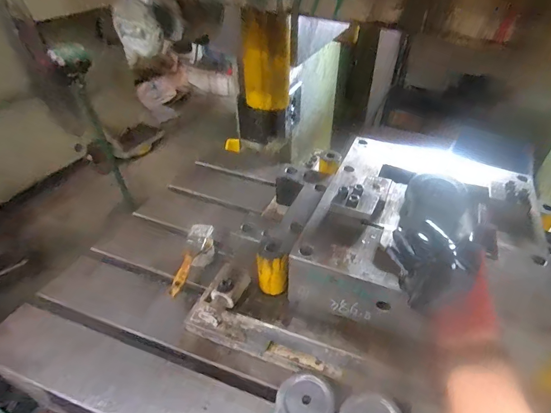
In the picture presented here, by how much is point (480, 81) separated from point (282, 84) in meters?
1.551

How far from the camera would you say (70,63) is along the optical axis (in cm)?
190.4

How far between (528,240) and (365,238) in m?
0.270

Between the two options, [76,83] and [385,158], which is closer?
[385,158]

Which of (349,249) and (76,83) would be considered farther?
(76,83)

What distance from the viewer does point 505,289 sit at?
48.2 cm

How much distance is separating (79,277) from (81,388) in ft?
0.836

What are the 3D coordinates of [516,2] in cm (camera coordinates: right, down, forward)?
(15.4, -13.0, 20.6)

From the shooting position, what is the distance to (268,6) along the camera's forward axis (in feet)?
0.919

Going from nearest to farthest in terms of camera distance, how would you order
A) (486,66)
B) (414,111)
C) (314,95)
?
(314,95) < (486,66) < (414,111)

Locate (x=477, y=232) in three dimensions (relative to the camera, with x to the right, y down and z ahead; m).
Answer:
(0.344, 0.044, 0.543)

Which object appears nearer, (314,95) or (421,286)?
(421,286)

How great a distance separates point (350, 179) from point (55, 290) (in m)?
0.659

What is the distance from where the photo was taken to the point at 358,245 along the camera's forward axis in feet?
1.721

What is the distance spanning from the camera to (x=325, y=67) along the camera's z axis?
1.251m

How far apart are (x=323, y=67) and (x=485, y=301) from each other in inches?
39.06

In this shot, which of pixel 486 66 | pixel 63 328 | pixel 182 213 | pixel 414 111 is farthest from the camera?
pixel 414 111

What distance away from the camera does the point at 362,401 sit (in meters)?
0.522

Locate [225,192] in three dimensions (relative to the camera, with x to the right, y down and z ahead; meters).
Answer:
(-0.134, -0.038, 0.993)

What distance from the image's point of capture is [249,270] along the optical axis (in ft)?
2.100

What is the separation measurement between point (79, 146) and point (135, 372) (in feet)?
7.570

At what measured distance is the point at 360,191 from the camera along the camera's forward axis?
0.590 metres

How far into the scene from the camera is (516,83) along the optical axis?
1392 mm
